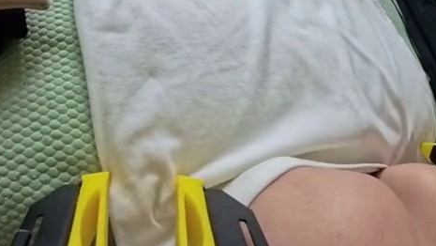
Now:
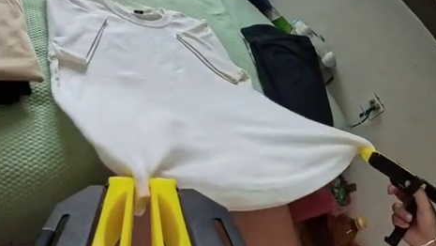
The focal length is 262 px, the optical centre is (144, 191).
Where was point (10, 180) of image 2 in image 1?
out of view
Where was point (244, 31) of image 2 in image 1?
out of view
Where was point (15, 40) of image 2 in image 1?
out of view
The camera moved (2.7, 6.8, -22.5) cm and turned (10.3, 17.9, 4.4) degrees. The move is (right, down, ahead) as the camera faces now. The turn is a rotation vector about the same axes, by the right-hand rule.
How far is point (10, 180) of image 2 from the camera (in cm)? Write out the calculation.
Same point in image 1: out of view, so can't triangulate
Estimated depth ≈ 34.3 cm
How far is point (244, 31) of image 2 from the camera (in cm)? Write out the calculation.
Same point in image 1: out of view, so can't triangulate
Estimated depth ≈ 80.7 cm
